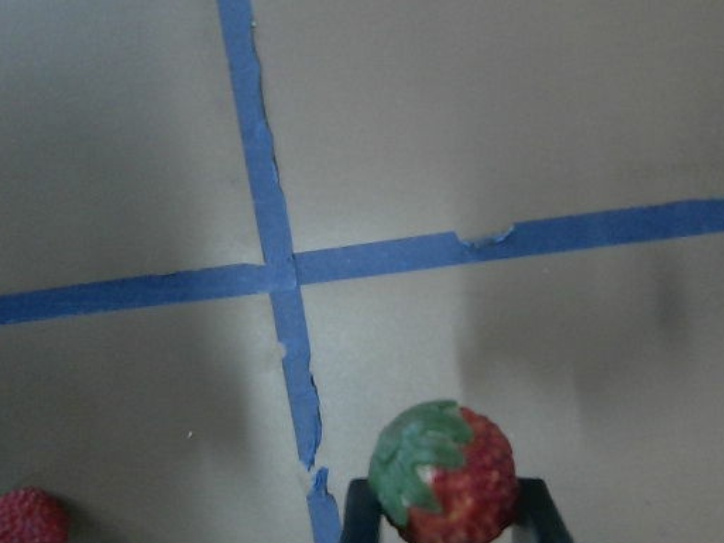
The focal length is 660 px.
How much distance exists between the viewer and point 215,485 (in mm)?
215

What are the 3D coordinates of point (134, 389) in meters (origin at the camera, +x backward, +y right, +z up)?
(-0.216, -0.074, -0.039)

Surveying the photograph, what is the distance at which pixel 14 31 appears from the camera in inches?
8.14

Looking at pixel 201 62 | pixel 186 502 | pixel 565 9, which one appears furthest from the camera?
pixel 186 502

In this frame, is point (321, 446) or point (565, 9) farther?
point (321, 446)

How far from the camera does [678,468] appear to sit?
181 millimetres

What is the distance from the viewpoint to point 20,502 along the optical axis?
216 millimetres

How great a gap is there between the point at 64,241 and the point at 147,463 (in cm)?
7.7

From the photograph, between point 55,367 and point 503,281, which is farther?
point 55,367

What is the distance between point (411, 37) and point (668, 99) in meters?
0.070

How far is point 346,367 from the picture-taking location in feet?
0.653

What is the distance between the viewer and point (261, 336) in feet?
0.668

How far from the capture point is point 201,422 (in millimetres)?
213

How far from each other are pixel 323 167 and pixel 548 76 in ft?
0.220

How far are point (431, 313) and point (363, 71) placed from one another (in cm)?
7.2

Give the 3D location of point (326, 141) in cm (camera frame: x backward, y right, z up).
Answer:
(-19.0, -1.0, 3.7)

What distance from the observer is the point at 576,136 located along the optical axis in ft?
0.573

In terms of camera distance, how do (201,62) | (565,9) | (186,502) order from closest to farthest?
(565,9)
(201,62)
(186,502)

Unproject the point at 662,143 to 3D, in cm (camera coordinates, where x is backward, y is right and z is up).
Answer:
(-17.0, 7.9, 3.4)

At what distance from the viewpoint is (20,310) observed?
0.222 metres

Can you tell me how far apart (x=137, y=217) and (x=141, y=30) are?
0.055 meters

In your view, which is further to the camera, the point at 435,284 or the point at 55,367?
the point at 55,367

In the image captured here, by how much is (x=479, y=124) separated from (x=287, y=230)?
0.209ft
